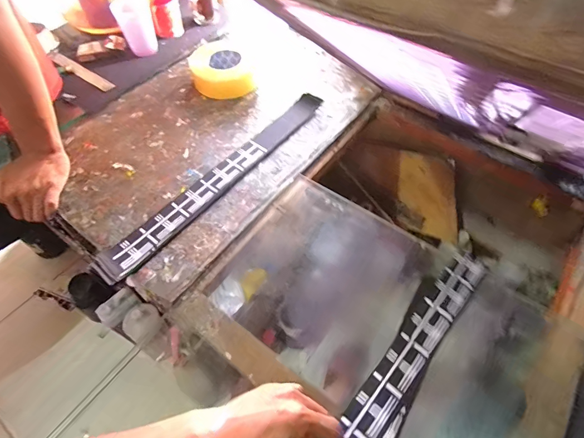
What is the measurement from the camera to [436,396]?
1053 millimetres

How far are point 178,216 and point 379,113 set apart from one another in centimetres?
46.3

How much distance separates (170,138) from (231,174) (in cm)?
15.9

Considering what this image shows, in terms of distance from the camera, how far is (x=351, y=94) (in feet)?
2.527

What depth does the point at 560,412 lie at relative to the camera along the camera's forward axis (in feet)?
1.494

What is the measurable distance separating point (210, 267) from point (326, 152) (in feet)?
0.991

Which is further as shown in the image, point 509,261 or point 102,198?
point 509,261

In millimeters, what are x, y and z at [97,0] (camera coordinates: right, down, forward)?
(-450, -508, 828)

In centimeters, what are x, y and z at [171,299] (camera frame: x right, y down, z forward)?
(-16.9, 10.9, 53.8)

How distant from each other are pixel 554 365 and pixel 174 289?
0.517m

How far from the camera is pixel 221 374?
48.1 cm

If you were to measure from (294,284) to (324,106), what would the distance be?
17.15 inches

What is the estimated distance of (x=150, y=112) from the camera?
756 millimetres

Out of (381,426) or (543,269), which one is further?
(543,269)

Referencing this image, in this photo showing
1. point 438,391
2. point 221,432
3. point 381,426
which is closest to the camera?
point 221,432

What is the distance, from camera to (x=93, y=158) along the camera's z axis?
2.230 feet

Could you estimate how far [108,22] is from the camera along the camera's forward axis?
34.78 inches

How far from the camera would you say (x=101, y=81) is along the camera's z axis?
0.788 metres

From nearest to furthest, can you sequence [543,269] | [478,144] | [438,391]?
[478,144], [543,269], [438,391]

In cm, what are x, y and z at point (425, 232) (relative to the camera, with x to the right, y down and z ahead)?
(38.0, 3.4, 105.2)

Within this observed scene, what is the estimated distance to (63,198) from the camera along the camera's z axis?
0.627m

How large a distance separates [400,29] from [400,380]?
41.2 centimetres

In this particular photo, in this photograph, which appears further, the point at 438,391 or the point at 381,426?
the point at 438,391
